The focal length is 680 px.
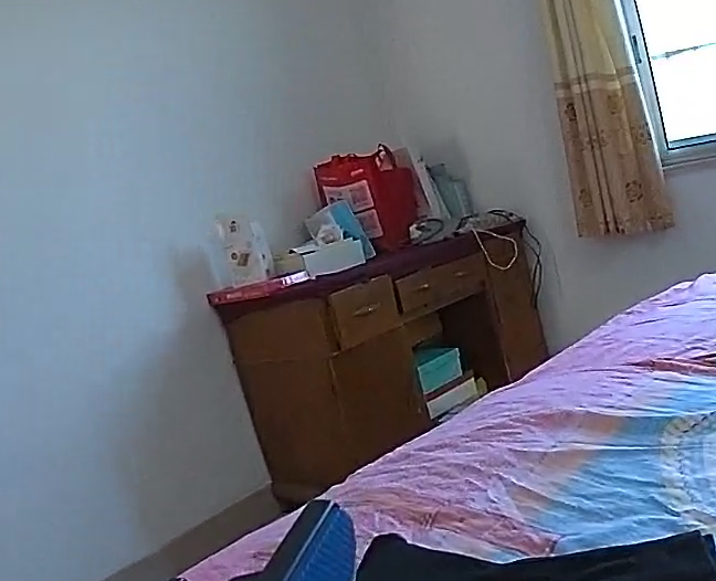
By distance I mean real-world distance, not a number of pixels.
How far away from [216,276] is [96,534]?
0.974 m

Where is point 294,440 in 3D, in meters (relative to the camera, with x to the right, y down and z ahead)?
(-0.228, 0.496, 2.268)

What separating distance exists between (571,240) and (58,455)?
206.7cm

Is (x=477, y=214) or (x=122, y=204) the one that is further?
(x=477, y=214)

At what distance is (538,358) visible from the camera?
2710mm

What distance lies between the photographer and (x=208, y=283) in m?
2.395

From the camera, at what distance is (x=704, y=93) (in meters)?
2.231

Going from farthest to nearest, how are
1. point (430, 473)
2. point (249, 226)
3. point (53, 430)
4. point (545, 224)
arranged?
point (545, 224)
point (249, 226)
point (53, 430)
point (430, 473)

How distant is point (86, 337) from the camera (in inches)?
81.33

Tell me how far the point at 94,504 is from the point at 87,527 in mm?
78

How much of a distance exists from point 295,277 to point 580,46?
1349mm

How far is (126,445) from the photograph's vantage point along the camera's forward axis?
2.108 meters

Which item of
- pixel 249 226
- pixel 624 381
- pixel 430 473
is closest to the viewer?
pixel 430 473

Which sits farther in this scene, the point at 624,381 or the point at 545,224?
the point at 545,224

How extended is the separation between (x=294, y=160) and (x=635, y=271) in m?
1.425

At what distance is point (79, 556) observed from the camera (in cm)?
192.5

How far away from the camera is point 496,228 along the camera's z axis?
8.612ft

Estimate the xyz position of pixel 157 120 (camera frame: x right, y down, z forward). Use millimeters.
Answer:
(-744, -595, 2319)

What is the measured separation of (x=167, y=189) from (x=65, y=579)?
1324 mm

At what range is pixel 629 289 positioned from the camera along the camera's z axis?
2.493 m

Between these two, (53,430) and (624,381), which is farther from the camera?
(53,430)

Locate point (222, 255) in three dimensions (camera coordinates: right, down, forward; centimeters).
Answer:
(-48.6, -12.4, 238.6)

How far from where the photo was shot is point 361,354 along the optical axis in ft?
6.854
